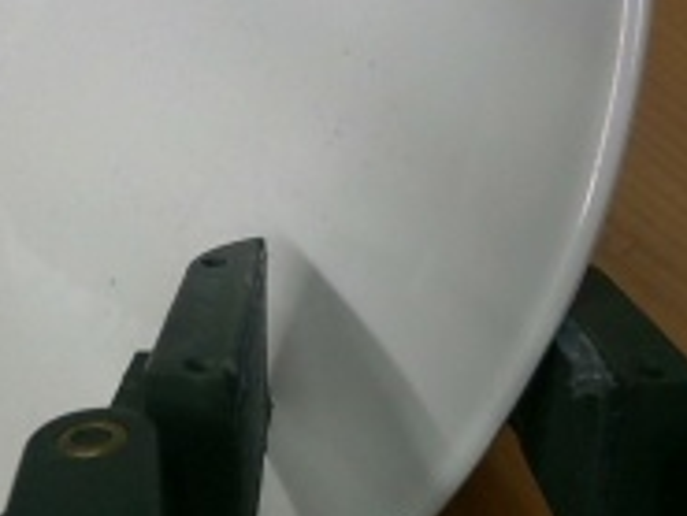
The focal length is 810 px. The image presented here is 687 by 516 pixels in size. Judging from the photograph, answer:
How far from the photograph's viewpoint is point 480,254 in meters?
0.08

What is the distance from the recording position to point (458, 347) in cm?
8.2

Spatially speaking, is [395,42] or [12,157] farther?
[12,157]

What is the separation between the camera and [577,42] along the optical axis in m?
0.08

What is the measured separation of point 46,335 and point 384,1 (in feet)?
0.22

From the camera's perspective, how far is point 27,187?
124mm

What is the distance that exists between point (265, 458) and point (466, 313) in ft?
0.09

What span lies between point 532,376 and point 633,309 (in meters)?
0.01

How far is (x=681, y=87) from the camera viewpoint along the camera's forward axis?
14.3cm

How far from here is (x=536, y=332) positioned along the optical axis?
0.08 metres

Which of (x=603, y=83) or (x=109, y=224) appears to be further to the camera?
(x=109, y=224)

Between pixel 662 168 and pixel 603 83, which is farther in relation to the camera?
pixel 662 168

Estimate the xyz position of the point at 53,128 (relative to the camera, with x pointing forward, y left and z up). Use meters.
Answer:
(0.122, 0.044, 0.020)

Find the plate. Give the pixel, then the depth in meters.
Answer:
(94,98), 0.118 meters

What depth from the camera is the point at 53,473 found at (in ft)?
0.20

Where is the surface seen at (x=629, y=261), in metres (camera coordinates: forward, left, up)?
(0.135, -0.047, -0.001)

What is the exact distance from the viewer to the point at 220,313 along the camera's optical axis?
79 millimetres
